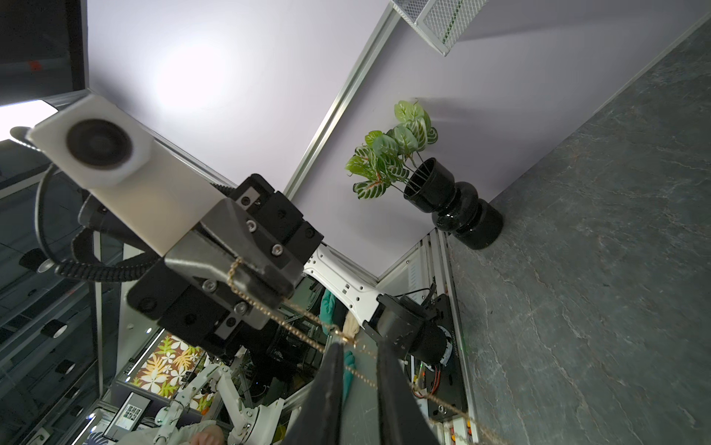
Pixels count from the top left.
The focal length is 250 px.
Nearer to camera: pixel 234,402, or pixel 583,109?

pixel 583,109

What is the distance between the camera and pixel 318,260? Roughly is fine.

50 cm

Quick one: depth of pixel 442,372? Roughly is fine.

42 cm

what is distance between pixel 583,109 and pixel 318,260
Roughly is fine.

57 cm

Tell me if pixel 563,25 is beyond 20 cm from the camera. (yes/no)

yes

